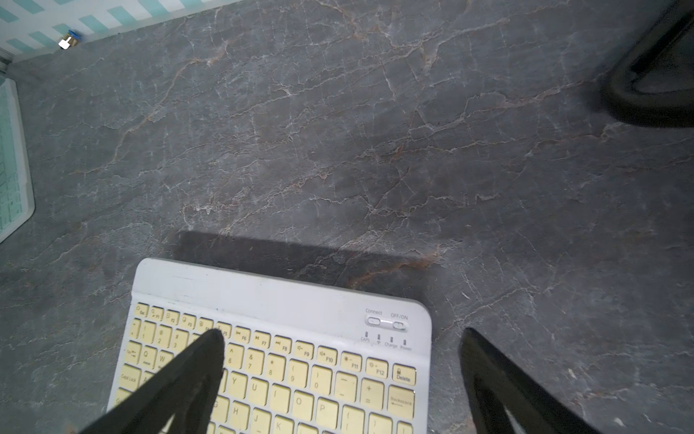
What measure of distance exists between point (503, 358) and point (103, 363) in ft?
1.16

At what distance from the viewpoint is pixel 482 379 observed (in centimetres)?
8.0

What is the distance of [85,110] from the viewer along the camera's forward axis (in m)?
0.33

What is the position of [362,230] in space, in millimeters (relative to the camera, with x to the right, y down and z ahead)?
(18, 16, 205)

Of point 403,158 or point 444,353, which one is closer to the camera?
point 444,353

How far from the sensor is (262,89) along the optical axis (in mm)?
259

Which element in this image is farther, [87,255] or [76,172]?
[76,172]

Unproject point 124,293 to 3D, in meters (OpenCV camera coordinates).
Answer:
(-0.229, 0.081, 0.256)

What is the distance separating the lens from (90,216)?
28.8 centimetres

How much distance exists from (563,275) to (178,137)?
374mm

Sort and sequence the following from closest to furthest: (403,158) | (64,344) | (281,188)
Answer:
(403,158)
(281,188)
(64,344)

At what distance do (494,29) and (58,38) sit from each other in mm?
647

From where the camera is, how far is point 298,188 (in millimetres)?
227

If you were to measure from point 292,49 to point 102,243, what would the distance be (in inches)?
11.63

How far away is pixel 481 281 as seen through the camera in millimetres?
176

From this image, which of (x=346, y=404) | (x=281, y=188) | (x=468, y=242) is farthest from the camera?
(x=281, y=188)

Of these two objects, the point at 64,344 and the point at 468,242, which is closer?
the point at 468,242

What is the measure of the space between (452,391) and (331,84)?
0.26m

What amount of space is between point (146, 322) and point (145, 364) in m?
0.03

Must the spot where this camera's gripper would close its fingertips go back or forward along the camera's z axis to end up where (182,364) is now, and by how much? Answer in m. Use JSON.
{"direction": "back", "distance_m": 0.019}

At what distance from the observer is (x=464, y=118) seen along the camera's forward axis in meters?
0.20

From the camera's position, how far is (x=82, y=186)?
30.2 centimetres

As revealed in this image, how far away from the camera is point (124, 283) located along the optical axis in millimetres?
258

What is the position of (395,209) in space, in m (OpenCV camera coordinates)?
(0.045, -0.001, 0.201)

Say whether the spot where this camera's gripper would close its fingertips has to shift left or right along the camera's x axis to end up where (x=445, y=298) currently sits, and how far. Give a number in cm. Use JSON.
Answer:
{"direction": "right", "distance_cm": 7.7}

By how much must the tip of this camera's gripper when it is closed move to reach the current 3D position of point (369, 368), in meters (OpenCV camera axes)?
(0.018, 0.044, 0.060)

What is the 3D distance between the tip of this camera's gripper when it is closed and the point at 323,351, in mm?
81
